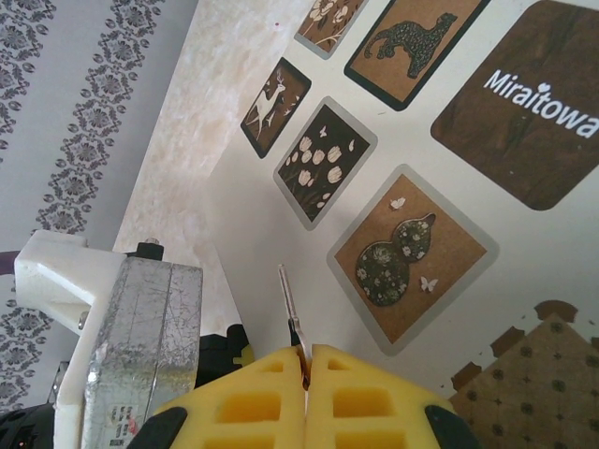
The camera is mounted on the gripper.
1. Say how far point column 110, row 192 is from point column 337, row 190. In cm, please. Tell me briefly.
Approximately 61.6 centimetres.
2. Say how far point column 213, row 71 is from point column 72, row 34. In cm, please. Tell me briefly.
Approximately 27.9 centimetres.
3. Say how far point column 91, row 105 is from point column 511, row 213. In cm, please. Tell me briefly.
Approximately 67.2 centimetres.
4. How far back from the lens is point column 213, row 71 in cm? Tell me briefly.
The depth is 46.1 centimetres.
5. I need to know: is point column 110, row 192 nearer the camera than point column 337, row 190 is? (yes/no)
no
6. point column 511, row 213 further than 3.8 centimetres from cam
(yes/no)
yes
7. whats closer to the camera point column 91, row 105 or point column 425, row 156
Tell me briefly.
That would be point column 425, row 156.
8. Is distance camera to point column 72, row 34 smaller than 30 centimetres? (yes/no)
no
